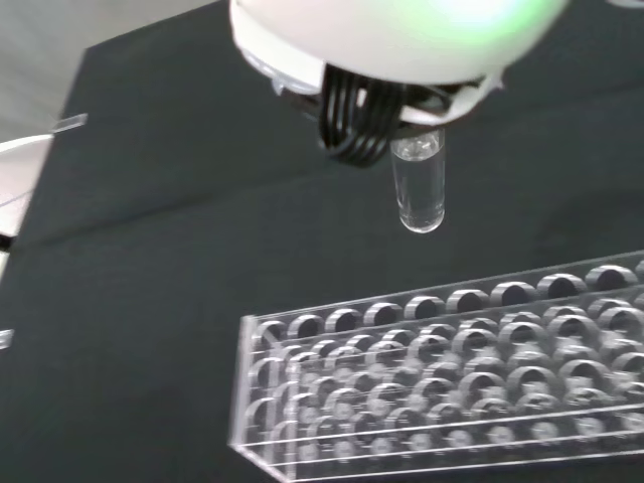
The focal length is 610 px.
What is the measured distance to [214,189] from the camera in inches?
22.19

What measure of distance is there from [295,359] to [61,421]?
196 millimetres

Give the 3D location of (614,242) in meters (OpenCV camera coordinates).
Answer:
(0.187, 0.000, 0.401)

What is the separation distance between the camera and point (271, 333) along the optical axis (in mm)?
402

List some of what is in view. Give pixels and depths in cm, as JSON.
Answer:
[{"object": "rack", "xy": [453, 377], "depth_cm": 38.2}]

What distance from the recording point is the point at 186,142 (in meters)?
0.62

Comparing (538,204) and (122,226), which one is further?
(122,226)

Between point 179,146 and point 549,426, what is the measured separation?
43.3 cm

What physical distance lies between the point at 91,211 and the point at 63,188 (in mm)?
62

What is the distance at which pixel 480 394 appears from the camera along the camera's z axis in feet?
1.22

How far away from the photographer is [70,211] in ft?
2.03

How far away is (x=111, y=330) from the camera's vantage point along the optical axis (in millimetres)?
508

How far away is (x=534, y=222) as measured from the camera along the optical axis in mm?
429

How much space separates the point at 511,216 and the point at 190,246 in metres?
0.27

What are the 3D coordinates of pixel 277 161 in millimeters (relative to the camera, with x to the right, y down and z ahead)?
(-43, -74, 556)

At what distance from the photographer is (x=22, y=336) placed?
21.19 inches

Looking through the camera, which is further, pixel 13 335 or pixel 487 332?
pixel 13 335

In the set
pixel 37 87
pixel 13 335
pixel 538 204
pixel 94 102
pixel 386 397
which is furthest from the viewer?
pixel 37 87
